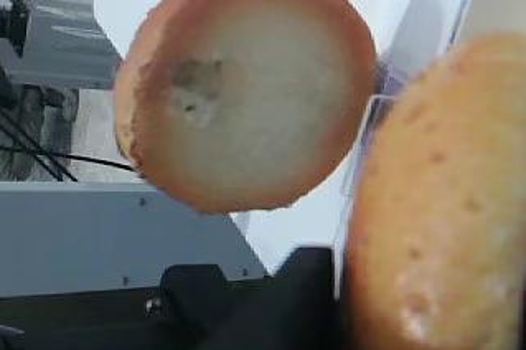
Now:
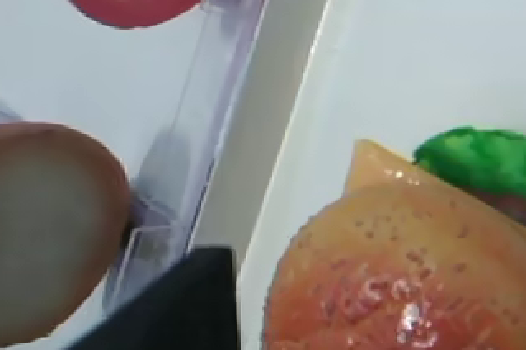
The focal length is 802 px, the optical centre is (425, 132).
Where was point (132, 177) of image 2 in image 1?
[383, 46]
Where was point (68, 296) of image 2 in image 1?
[308, 166]
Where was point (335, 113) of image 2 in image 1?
out of view
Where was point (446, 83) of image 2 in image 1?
out of view
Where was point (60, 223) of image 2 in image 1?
[301, 84]
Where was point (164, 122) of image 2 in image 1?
out of view
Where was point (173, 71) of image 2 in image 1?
out of view
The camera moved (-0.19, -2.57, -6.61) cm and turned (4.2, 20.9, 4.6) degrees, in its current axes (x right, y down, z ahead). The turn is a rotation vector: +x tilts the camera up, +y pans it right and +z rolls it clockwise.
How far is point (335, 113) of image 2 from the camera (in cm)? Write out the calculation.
Same point in image 1: out of view, so can't triangulate
Estimated depth ~ 31.0 cm
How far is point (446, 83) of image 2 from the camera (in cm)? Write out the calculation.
Same point in image 1: out of view, so can't triangulate
Estimated depth ~ 28.5 cm
